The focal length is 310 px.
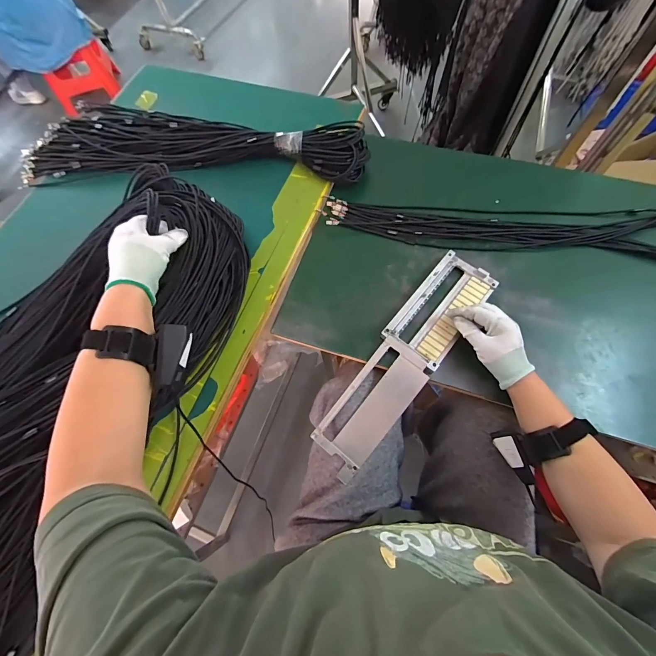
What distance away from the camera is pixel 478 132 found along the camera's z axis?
896mm

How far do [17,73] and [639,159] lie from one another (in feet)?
10.31

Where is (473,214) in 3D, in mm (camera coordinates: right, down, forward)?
(280, -220, 602)

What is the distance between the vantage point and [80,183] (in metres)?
0.67

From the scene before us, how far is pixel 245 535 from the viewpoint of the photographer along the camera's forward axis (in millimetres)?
1048

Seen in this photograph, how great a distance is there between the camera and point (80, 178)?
667 millimetres

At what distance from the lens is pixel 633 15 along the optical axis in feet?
2.43

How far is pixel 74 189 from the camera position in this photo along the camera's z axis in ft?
2.20

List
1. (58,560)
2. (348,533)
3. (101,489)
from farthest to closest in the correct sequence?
(348,533)
(101,489)
(58,560)

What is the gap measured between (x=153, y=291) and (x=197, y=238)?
126 millimetres

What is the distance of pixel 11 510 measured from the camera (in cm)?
37.6

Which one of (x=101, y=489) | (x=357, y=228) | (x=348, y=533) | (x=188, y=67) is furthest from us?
(x=188, y=67)

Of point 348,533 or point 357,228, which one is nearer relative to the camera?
point 348,533

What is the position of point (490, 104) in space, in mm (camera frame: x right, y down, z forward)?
(429, -591, 826)

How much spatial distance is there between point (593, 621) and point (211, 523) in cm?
106.2

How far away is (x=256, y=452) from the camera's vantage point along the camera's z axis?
113.9cm

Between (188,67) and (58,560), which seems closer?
(58,560)

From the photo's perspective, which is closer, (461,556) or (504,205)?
(461,556)

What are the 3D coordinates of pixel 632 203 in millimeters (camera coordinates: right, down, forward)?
(597, -244, 611)

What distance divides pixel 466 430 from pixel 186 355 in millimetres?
422

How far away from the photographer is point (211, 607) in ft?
0.65

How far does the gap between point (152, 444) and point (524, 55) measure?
109.7 centimetres

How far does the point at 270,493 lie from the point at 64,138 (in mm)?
1162
